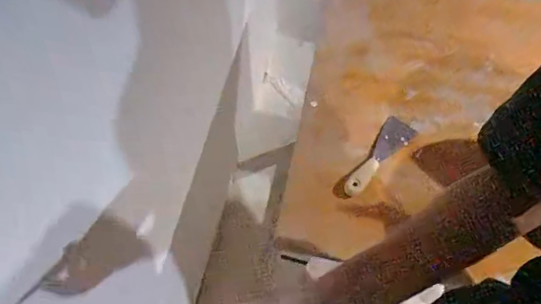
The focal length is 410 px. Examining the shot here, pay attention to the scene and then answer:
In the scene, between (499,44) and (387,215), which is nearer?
(387,215)

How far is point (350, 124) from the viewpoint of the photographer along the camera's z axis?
1.033m

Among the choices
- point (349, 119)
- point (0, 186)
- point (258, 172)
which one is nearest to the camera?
point (0, 186)

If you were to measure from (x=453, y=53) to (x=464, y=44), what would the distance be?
37mm

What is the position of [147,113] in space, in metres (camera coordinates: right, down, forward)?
(-0.261, -0.082, 0.868)

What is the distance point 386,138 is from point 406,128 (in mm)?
57

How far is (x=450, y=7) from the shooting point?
0.932 m

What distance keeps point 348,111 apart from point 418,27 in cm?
24.7

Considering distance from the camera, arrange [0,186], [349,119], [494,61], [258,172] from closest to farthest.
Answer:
[0,186], [494,61], [349,119], [258,172]

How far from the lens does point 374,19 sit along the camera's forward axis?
913 millimetres

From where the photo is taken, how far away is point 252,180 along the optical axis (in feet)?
5.326

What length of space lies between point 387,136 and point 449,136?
134 millimetres

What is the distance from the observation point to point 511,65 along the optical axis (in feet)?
2.906

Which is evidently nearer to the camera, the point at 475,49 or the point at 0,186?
the point at 0,186

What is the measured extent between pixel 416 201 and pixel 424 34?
0.437 metres

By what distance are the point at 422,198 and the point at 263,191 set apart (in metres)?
0.958

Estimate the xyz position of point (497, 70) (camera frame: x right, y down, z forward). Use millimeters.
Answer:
(487, -175, 878)

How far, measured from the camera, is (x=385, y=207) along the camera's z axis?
2.282ft

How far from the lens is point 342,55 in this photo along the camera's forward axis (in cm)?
93.8

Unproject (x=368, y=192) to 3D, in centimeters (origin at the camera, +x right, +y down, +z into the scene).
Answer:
(16.9, 6.9, 69.9)

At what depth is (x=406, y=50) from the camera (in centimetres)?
88.7

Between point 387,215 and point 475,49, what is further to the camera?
point 475,49

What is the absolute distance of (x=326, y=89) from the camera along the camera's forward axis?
989 mm
